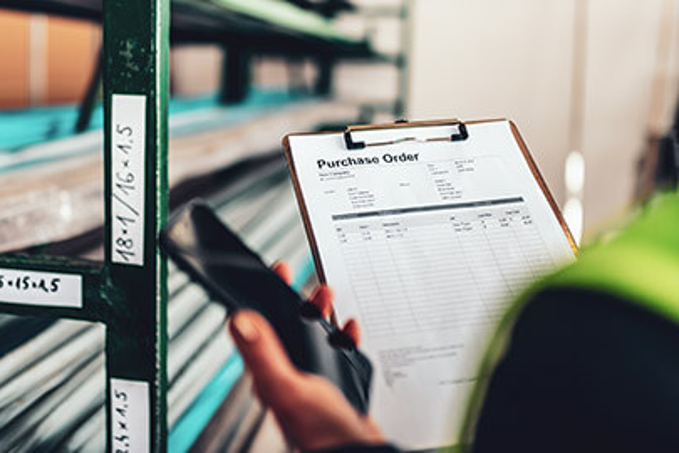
how far away is the metal clipboard clip near 403,140 from point 554,351
(Unit: mm) Roughly is fine.
394 millimeters
does the metal clipboard clip near 403,140 sit further than 400 millimeters away from the lens
yes
From where this photo was taken, how far away is the clipboard near 409,138 in mm? Roughly is fine.
947 millimeters
Need depth of point 554,351 from the camera. (Unit: mm) Roughly is fine.
577 millimeters
Identify whichever of point 513,376 and point 354,255 lies farther from the camera.
point 354,255
Can you tell how far point 653,240 is from the camera in mm? Roughly is fine.
573 millimeters
